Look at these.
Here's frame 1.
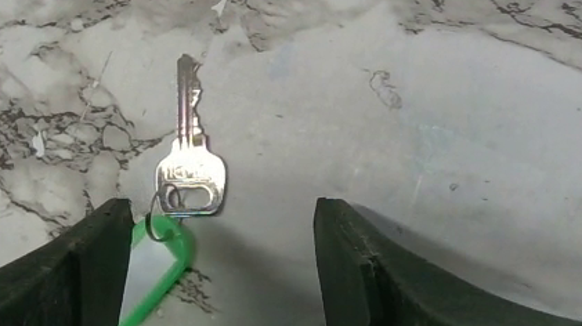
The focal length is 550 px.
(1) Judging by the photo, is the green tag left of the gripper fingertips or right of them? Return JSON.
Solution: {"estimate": "left"}
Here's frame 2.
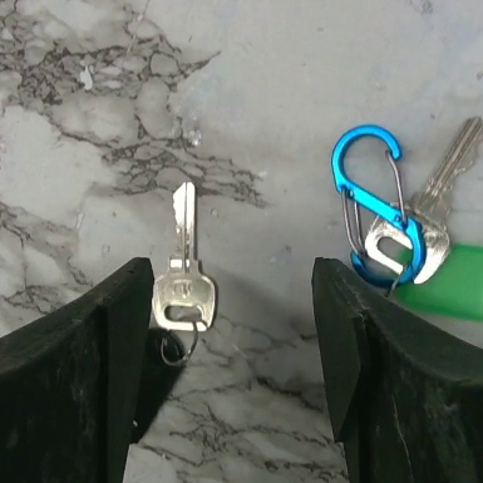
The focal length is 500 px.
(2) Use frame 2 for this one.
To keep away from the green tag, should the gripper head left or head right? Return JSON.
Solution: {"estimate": "left"}
